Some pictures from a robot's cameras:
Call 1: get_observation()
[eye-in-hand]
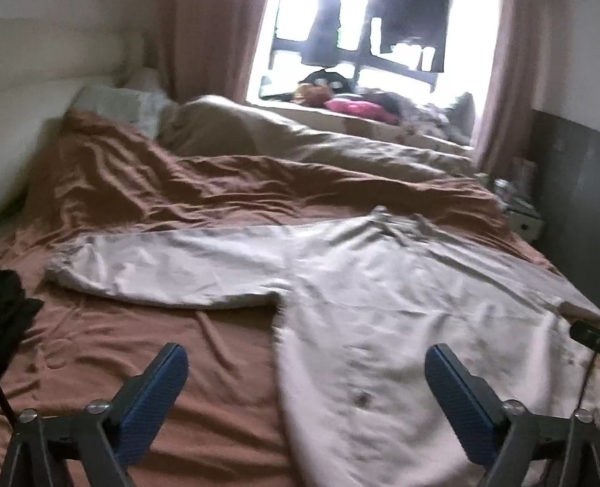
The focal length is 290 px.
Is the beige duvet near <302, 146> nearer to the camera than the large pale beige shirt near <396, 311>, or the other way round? the large pale beige shirt
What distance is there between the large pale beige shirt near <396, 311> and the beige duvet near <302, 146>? around 82.8 cm
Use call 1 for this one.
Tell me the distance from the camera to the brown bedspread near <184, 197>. around 71.8 cm
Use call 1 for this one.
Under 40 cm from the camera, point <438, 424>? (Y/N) Y
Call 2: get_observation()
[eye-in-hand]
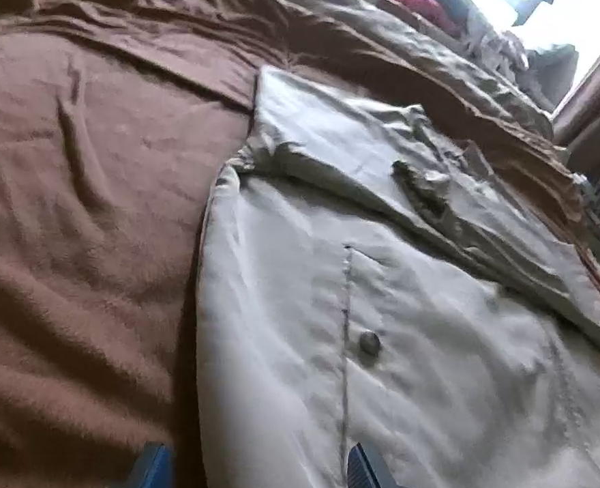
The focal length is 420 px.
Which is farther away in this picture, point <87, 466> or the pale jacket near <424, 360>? the pale jacket near <424, 360>
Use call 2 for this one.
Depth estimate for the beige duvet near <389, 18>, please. around 103.8 cm
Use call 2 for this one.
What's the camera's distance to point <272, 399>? around 14.9 cm
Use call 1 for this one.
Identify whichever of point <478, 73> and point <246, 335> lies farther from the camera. point <478, 73>
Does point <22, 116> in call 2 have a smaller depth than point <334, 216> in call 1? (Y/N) Y
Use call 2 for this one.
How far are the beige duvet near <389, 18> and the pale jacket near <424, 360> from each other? around 108.9 cm
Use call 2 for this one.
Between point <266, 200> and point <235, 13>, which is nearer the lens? point <266, 200>
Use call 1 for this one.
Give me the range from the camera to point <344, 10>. around 153.3 cm
